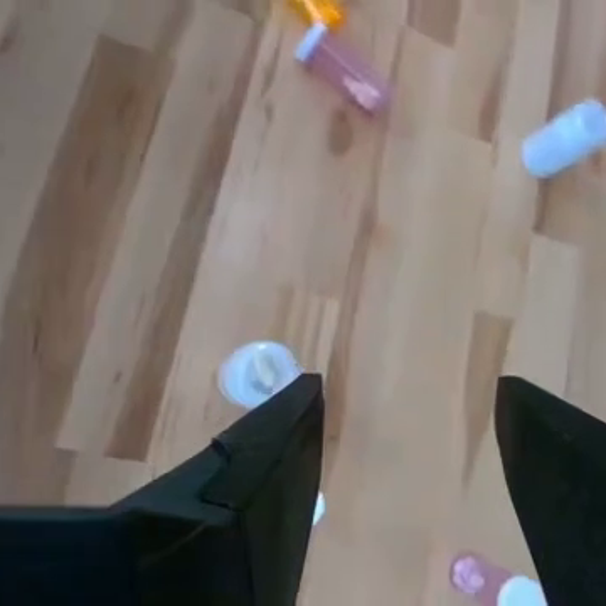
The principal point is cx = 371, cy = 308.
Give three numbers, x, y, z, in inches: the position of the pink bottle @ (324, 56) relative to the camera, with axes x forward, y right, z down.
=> 14.1, -1.2, -6.5
